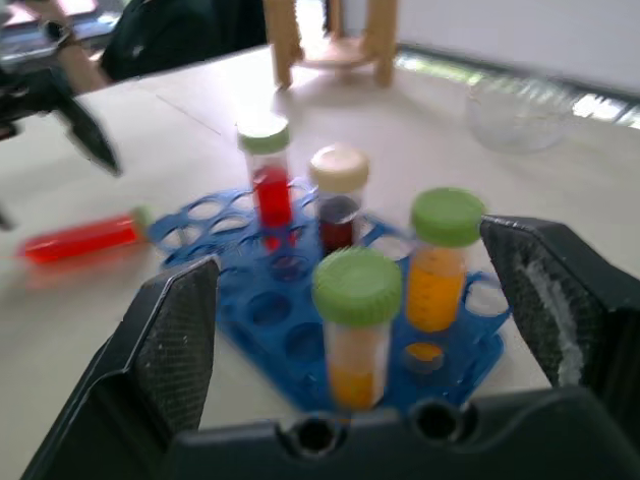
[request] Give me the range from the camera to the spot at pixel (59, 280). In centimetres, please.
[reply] Approximately 30.3 centimetres.
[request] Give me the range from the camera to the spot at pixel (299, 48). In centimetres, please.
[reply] Approximately 65.6 centimetres.
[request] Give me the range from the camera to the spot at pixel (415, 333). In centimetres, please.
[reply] Approximately 23.2 centimetres.
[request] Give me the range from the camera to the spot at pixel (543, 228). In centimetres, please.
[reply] Approximately 7.7 centimetres.
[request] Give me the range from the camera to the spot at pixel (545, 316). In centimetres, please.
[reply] Approximately 7.2 centimetres.
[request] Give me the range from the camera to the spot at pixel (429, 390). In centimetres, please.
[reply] Approximately 21.1 centimetres.
